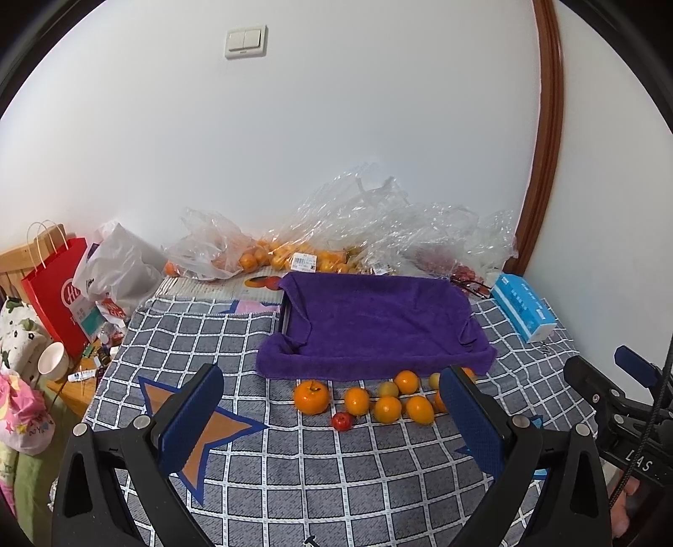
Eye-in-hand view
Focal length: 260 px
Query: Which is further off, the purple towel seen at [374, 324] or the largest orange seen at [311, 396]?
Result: The purple towel.
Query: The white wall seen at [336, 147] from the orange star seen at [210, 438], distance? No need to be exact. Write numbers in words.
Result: Twenty-two inches.
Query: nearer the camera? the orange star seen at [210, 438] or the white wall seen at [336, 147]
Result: The orange star.
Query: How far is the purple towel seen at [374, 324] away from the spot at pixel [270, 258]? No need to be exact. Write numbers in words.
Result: Eleven inches.
